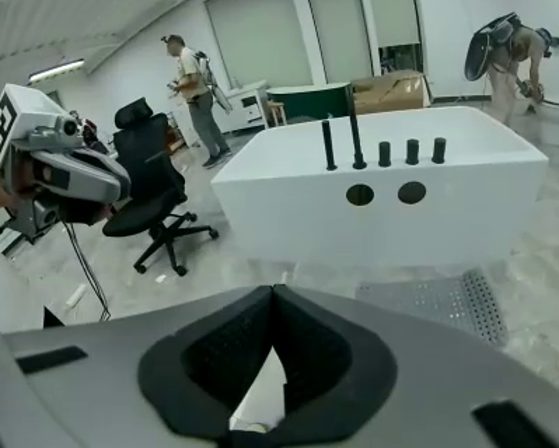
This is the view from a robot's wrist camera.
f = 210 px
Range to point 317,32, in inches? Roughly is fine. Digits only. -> 95
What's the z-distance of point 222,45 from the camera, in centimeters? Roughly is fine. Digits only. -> 280
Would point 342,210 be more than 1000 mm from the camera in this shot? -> No.
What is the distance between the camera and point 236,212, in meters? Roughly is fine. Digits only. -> 1.06
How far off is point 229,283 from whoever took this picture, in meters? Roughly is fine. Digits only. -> 1.21
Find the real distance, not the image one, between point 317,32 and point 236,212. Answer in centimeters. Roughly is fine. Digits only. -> 322
